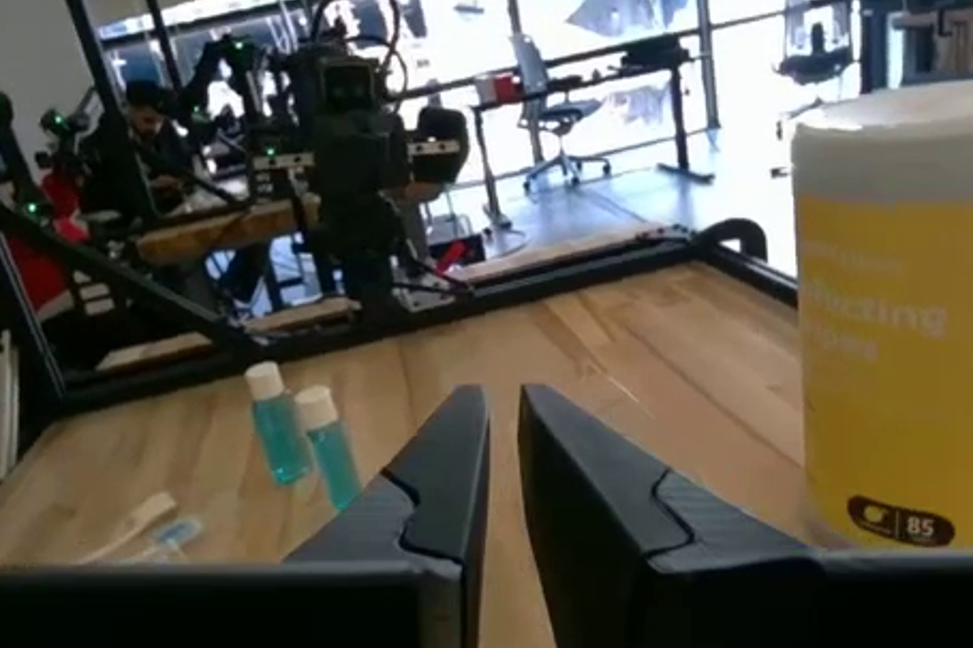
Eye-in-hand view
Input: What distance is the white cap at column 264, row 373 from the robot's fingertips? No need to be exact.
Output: Approximately 17 in.
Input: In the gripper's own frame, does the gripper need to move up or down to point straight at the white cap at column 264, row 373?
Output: Down.
